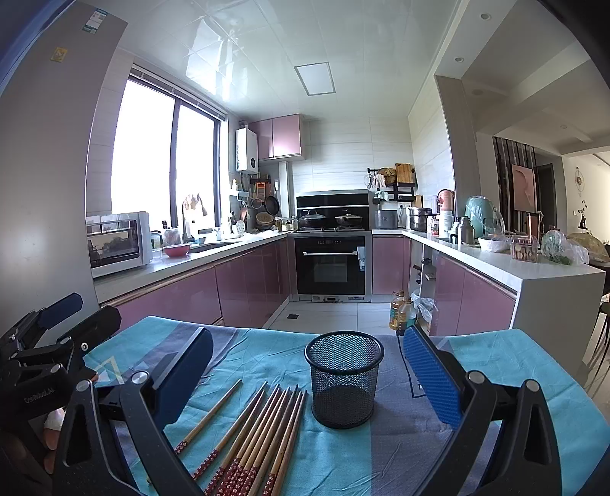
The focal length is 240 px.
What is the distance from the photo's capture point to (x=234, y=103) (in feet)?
6.685

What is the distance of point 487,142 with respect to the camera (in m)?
2.214

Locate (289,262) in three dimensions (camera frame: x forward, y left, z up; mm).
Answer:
(2582, 195, 20)

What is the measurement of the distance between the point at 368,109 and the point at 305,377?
296.5 centimetres

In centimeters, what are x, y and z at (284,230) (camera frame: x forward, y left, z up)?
(279.1, 27.2, 40.6)

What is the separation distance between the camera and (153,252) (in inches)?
43.94

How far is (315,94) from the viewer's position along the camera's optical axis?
1989 millimetres

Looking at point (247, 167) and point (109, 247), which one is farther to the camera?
point (247, 167)

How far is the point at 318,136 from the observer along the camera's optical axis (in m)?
2.740

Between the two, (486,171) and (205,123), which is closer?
(205,123)

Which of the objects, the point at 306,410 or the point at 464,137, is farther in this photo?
the point at 464,137

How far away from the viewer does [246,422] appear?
235 millimetres

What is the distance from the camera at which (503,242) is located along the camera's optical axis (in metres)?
0.767

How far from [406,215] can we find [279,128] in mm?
1889

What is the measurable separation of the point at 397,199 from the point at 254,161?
1.817 m

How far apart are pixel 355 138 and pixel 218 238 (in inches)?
82.04

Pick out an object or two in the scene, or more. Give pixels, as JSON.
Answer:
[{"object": "mesh cup", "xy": [344, 377]}, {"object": "bench", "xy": [514, 355]}]

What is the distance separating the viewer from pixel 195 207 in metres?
1.513
